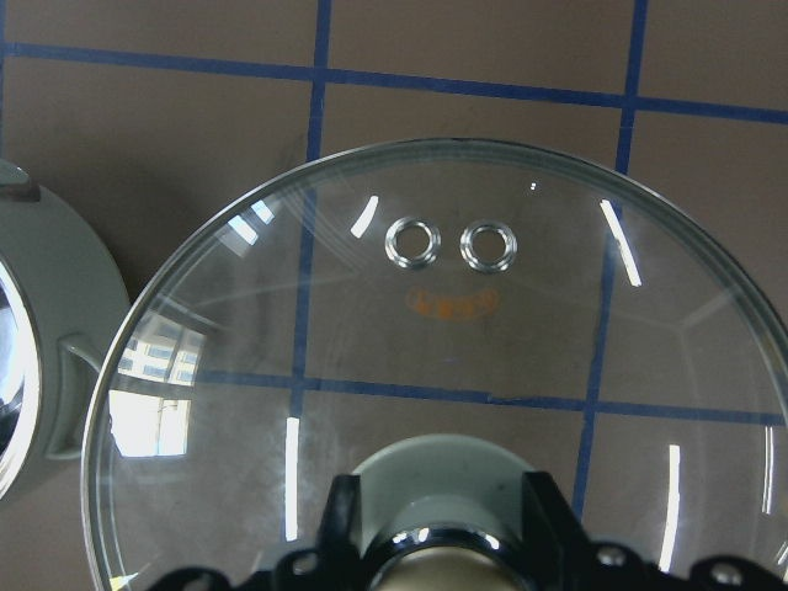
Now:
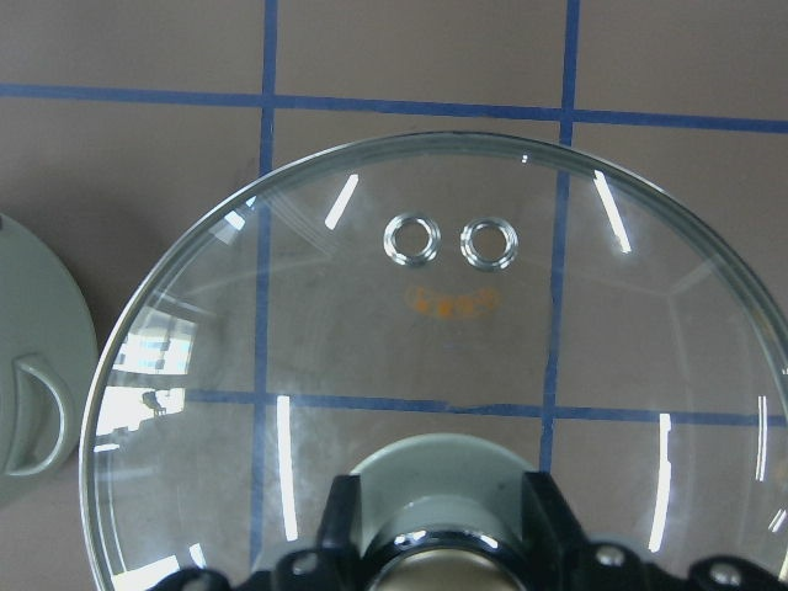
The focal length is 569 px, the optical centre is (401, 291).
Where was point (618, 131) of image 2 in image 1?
[682, 121]
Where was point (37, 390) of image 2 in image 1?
[82, 371]
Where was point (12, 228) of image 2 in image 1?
[50, 199]
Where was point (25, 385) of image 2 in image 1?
[69, 366]
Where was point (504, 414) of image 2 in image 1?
[550, 409]
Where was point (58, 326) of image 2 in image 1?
[99, 304]
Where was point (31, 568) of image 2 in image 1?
[57, 548]
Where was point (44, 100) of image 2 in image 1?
[82, 64]
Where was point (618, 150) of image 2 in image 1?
[681, 142]
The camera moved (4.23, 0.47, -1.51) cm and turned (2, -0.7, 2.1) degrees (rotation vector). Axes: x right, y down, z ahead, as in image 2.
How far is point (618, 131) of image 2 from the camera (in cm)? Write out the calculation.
Same point in image 1: (682, 121)
Lens distortion: small
With the camera's turn undone = (682, 121) rotated by (-2, 0.7, -2.1) degrees = (682, 131)
Shift in x = 682 - 618 = 64 px
Pixels from centre = 682 - 401 = 281 px
Depth = (focal length * move right - pixels from centre * move ahead) / shift = (569 * 4.23 - 281 * (-1.51)) / 64 = (2406.87 - (-424.31)) / 64 = 2831.18 / 64 = 44.2 cm
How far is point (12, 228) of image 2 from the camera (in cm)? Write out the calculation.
Same point in image 1: (50, 199)
Lens distortion: small
With the camera's turn undone = (50, 199) rotated by (-2, 0.7, -2.1) degrees = (58, 232)
Shift in x = 58 - 12 = 46 px
Pixels from centre = 58 - 401 = -343 px
Depth = (focal length * move right - pixels from centre * move ahead) / shift = (569 * 4.23 - (-343) * (-1.51)) / 46 = (2406.87 - 517.93) / 46 = 1888.94 / 46 = 41.1 cm
